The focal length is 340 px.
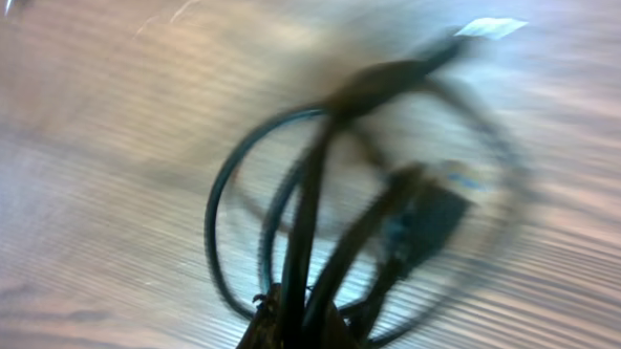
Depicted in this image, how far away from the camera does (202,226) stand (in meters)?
0.15

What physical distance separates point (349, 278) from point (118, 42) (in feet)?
0.45

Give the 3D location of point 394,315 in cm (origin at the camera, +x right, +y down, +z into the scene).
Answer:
(3.6, 6.0, 14.4)

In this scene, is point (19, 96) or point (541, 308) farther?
point (19, 96)

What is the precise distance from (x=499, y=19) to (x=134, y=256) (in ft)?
0.59

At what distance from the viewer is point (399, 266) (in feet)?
0.45

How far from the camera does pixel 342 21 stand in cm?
12.1

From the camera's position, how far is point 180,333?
169 mm

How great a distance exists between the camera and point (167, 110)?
141 mm

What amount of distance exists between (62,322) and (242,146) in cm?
14.9

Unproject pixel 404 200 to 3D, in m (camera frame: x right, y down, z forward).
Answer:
(0.036, 0.010, 0.131)

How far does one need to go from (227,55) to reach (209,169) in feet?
0.15

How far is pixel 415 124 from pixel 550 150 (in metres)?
0.05

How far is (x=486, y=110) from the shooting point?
0.12 metres

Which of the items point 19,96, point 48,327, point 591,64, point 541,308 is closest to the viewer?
point 591,64

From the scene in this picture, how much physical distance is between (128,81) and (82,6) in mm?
34

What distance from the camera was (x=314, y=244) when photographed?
142 mm

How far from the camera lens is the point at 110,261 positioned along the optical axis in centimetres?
16.6

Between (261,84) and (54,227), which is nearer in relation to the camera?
(261,84)

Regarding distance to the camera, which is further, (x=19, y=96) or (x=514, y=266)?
(x=19, y=96)

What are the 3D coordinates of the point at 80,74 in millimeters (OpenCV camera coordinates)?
(-99, -43, 145)

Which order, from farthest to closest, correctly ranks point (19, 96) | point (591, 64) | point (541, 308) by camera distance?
1. point (19, 96)
2. point (541, 308)
3. point (591, 64)

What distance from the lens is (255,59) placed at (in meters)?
0.13
